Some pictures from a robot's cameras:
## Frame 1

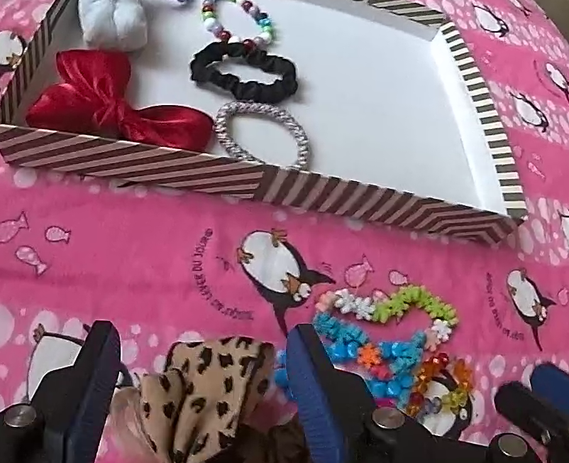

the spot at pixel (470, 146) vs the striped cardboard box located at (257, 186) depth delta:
4 in
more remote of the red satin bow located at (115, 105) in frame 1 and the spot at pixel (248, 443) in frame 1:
The red satin bow located at (115, 105) in frame 1
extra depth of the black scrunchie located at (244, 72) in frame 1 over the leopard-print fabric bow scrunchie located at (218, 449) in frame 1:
6 in
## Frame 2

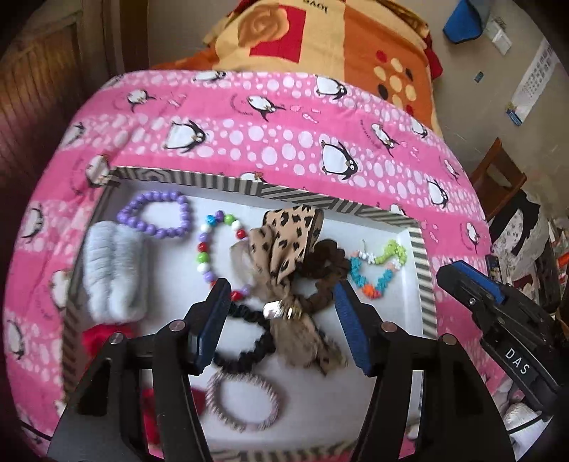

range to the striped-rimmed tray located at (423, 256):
8 in
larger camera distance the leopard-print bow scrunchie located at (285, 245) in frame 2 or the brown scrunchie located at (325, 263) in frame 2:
The brown scrunchie
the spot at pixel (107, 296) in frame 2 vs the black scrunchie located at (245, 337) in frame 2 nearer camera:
The spot at pixel (107, 296) in frame 2
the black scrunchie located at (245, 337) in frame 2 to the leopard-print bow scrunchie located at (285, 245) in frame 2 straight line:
3 in
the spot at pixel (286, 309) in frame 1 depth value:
9 in
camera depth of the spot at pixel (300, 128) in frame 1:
11 in
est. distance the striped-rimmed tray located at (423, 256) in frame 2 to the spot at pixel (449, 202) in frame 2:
7 in
